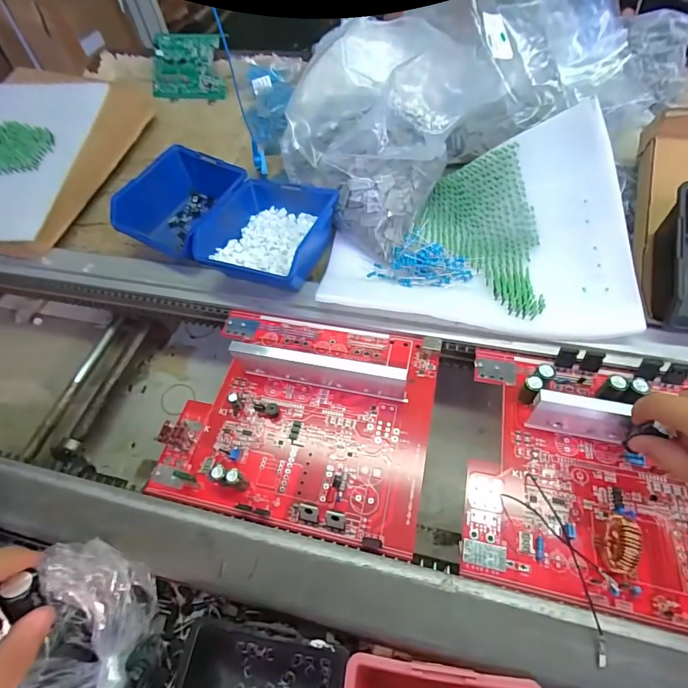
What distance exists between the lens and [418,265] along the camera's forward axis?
0.43 metres

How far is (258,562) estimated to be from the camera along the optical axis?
299 millimetres

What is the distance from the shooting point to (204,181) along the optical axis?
52.1cm

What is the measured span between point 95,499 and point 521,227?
46.5 centimetres

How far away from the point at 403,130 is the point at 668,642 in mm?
452

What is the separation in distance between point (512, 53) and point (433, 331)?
0.31m

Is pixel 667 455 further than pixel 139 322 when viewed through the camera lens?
No

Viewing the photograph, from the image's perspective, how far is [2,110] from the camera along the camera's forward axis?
552 millimetres

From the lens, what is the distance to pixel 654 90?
0.53 m

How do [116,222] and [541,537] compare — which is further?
[116,222]

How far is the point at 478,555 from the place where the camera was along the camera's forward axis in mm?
298

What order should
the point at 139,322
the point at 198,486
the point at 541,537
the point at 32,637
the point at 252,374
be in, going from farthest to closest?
1. the point at 139,322
2. the point at 252,374
3. the point at 198,486
4. the point at 541,537
5. the point at 32,637

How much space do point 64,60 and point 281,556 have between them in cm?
232.3

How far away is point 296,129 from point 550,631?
51.2cm

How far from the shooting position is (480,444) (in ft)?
1.48

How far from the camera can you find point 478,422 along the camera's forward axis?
1.532 ft

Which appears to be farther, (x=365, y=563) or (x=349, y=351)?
(x=349, y=351)

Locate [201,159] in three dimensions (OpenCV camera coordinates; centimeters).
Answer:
(-17.3, -22.4, 49.4)

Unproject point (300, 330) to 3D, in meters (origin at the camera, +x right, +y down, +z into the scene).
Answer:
(-0.046, -0.014, 0.424)

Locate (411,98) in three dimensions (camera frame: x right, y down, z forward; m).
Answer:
(0.064, -0.232, 0.386)

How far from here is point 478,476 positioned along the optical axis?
0.33 metres

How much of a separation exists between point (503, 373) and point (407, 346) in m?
0.09

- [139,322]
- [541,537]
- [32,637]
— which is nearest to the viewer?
[32,637]
